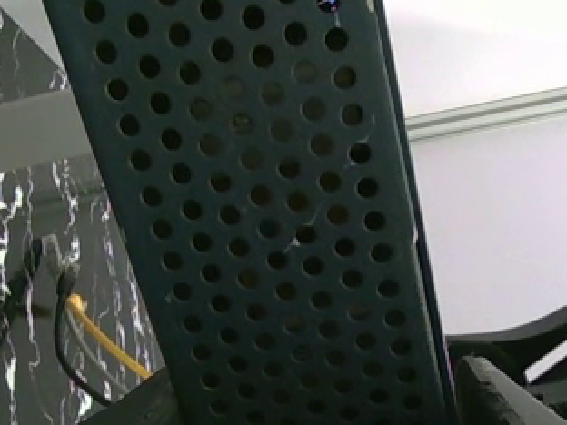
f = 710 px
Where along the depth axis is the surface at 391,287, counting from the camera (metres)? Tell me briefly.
Relative to the camera, the surface at 391,287 sits at a depth of 0.102 metres.
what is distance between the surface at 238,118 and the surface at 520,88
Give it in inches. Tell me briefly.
The surface at 238,118 and the surface at 520,88 are 39.1 inches apart.
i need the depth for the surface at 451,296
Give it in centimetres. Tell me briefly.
The surface at 451,296 appears at a camera distance of 98.8 centimetres.
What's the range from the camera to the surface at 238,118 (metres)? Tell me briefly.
The depth of the surface at 238,118 is 0.097 metres.
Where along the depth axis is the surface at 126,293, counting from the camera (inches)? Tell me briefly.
Measured from the camera, the surface at 126,293 is 33.4 inches away.
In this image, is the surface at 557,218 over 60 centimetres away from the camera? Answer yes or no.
yes
